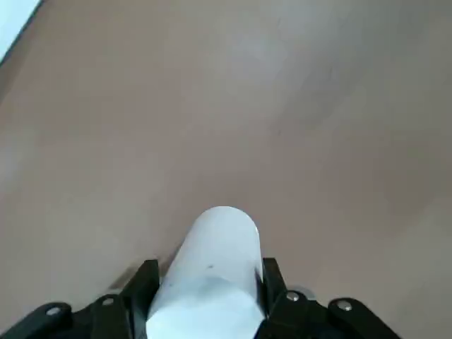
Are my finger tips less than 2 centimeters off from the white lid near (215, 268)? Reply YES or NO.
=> NO
